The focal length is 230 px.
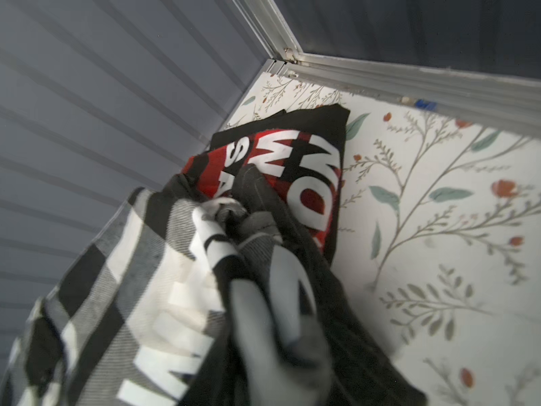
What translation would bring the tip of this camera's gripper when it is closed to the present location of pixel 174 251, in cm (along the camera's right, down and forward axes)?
(-5.9, -2.1, 4.5)

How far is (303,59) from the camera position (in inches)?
14.85

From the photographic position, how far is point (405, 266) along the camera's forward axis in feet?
0.53

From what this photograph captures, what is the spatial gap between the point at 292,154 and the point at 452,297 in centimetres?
13.6

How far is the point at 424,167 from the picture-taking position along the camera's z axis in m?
0.17

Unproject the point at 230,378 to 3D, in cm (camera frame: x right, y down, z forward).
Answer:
(-1.3, 5.2, 7.3)

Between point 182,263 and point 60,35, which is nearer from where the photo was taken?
point 182,263

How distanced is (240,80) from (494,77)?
1.093 ft

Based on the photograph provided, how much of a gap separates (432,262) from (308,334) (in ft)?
0.39

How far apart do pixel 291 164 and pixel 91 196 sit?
349 mm

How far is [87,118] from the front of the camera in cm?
30.9

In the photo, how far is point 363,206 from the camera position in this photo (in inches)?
7.60

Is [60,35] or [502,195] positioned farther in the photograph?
[60,35]

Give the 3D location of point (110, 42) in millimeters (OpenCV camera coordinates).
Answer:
(-207, -194, 286)

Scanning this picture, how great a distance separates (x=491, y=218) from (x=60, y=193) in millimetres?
488

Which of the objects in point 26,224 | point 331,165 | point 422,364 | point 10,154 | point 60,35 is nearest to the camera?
point 422,364

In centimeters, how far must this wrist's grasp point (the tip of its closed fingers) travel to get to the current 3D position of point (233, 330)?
2.2

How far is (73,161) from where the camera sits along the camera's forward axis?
324mm

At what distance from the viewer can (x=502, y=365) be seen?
0.12 meters

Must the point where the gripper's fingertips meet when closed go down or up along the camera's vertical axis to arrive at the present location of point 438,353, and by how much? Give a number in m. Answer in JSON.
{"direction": "down", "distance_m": 0.032}

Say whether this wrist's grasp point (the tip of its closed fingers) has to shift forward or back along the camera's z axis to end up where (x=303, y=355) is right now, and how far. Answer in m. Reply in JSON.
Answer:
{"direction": "back", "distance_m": 0.023}

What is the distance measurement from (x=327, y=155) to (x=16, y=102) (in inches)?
14.62

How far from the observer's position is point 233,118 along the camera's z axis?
37.4 cm

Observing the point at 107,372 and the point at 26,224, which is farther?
the point at 26,224

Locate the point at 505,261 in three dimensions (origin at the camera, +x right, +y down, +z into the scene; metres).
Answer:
(0.134, 0.031, 0.132)

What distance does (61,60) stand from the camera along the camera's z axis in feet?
0.89

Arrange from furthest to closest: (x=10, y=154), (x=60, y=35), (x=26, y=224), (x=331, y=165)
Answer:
(x=26, y=224), (x=10, y=154), (x=60, y=35), (x=331, y=165)
